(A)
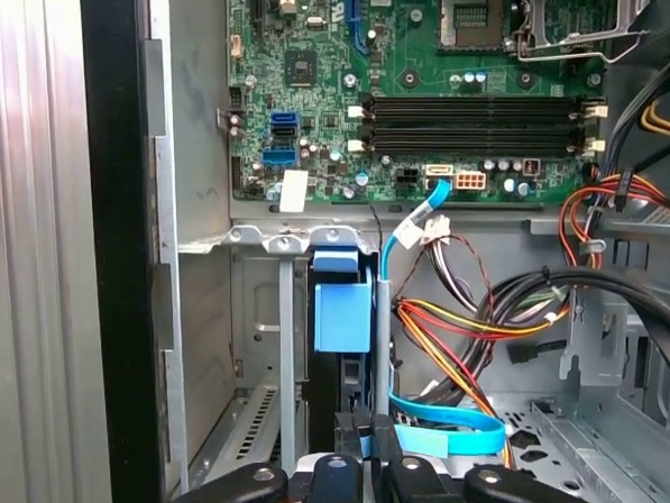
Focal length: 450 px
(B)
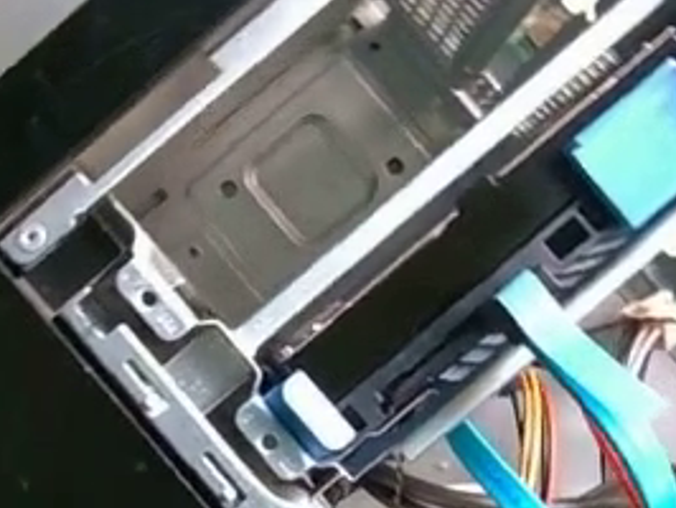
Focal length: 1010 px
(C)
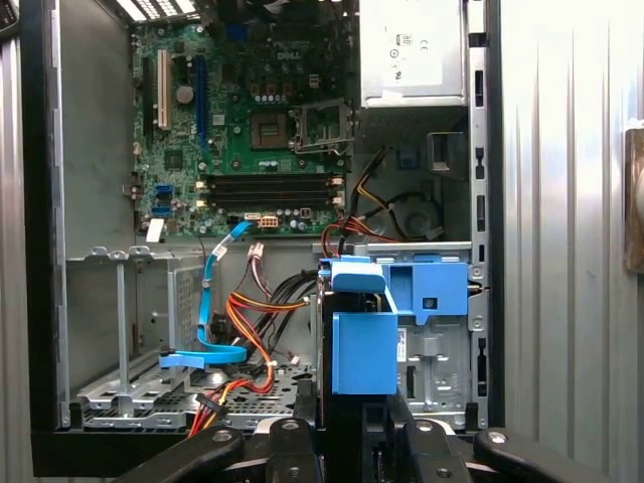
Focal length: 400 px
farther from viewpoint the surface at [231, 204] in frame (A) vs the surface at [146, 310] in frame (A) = The surface at [231, 204] in frame (A)
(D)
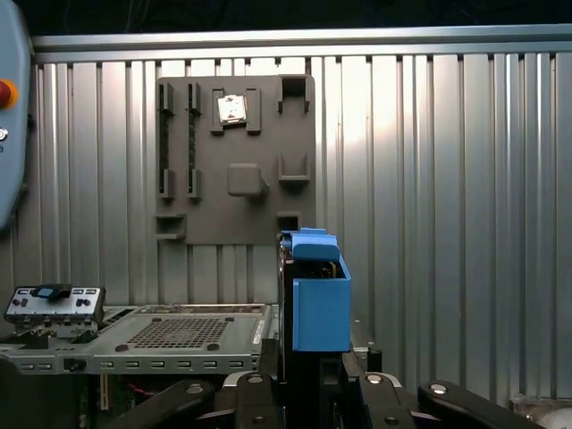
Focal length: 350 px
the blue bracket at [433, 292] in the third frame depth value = 29 cm
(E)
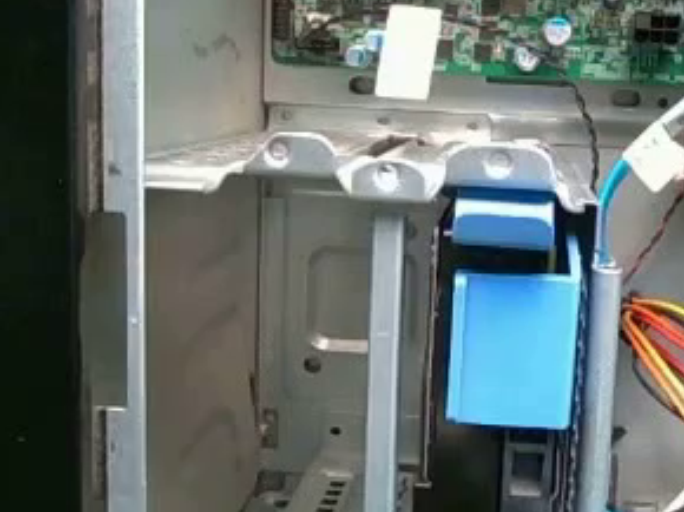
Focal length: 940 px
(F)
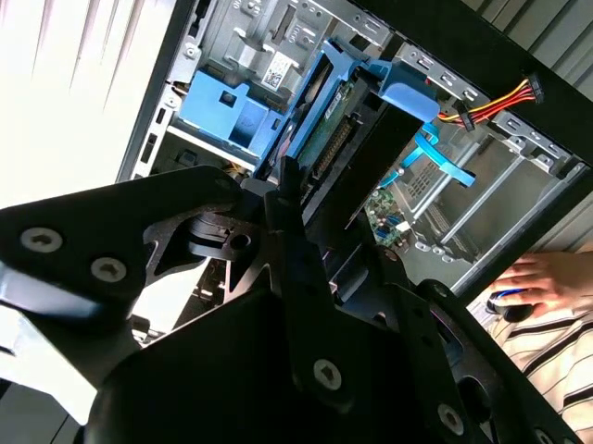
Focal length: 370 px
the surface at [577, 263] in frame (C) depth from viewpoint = 45 cm
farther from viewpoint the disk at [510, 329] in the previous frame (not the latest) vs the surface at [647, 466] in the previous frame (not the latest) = The surface at [647, 466] in the previous frame (not the latest)
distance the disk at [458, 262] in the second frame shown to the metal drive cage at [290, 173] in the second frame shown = 16 cm
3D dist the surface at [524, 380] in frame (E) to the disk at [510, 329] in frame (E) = 1 cm
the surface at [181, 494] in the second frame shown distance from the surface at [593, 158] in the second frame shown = 10 cm
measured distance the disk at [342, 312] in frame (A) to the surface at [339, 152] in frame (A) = 16 cm
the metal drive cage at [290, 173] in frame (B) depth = 35 cm
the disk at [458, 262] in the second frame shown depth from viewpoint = 20 cm
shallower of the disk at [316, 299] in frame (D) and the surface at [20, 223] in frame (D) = The disk at [316, 299] in frame (D)
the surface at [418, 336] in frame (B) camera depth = 20 cm
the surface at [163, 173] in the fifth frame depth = 16 cm
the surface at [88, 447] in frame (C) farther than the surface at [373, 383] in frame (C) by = 18 cm
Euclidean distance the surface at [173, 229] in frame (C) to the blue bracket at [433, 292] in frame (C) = 30 cm
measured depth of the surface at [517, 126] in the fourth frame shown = 46 cm
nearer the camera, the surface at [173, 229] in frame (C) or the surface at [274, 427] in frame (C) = The surface at [274, 427] in frame (C)
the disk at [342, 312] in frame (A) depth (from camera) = 17 cm
